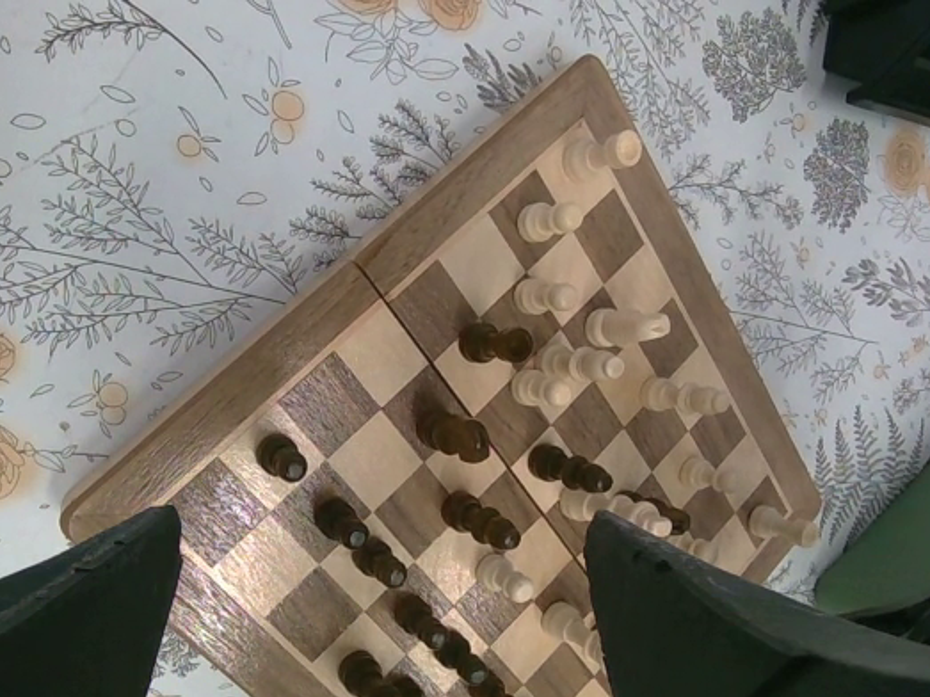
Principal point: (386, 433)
Question: Give the vector from the gripper fingertips to the chessmen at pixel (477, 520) in cm, in the camera frame with x right, y down, z forward.
Answer: (3.8, 1.6, 13.0)

